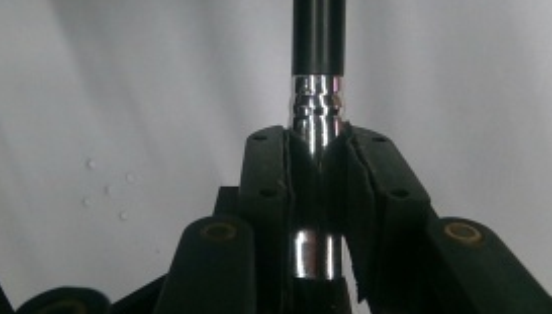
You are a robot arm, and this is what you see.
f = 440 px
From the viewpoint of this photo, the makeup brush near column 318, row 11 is 3.6 inches away.
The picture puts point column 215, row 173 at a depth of 6.4 inches.
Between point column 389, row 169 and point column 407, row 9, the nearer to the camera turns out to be point column 389, row 169.
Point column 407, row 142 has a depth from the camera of 6.3 inches.
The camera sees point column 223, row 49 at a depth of 6.1 inches.
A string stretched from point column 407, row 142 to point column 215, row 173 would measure 2.8 inches.
